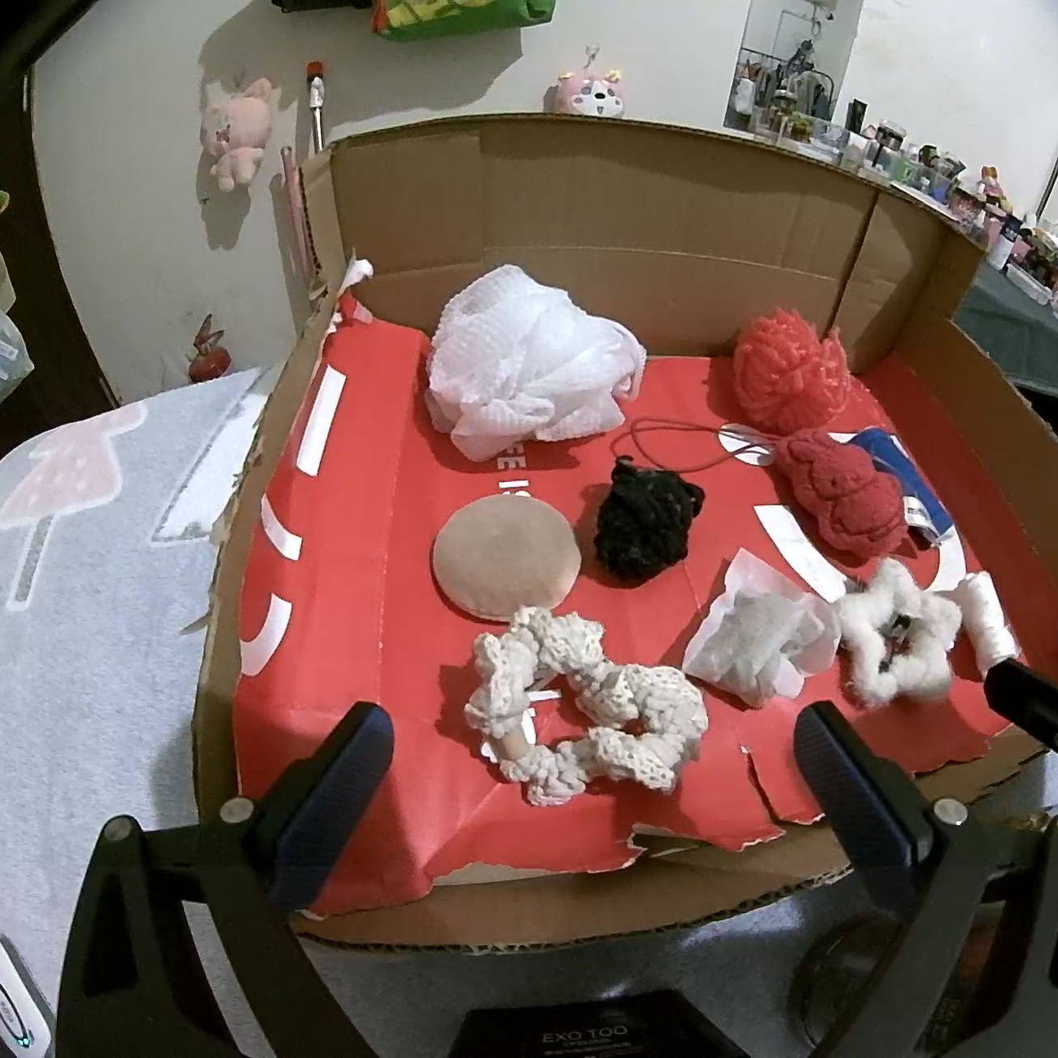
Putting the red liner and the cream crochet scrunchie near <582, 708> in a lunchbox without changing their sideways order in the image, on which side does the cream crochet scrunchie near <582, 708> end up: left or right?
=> right
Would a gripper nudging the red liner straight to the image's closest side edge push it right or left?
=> left
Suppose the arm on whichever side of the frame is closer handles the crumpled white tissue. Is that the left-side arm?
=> no
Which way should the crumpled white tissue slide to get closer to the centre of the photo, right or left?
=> left
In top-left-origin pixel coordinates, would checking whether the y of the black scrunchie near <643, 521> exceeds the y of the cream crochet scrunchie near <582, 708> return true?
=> no
